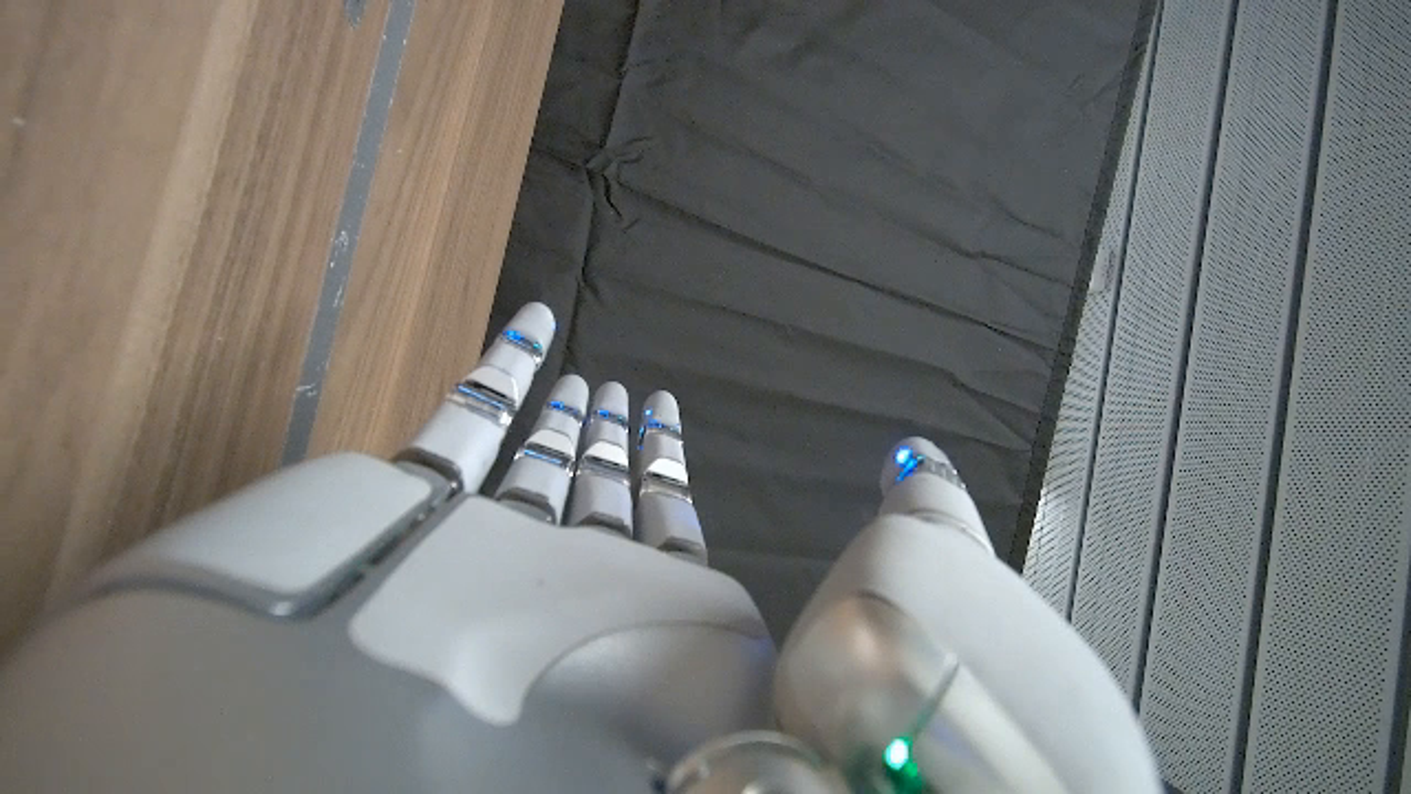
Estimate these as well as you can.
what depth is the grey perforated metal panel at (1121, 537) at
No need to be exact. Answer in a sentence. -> The grey perforated metal panel at (1121, 537) is at a depth of 1314mm.
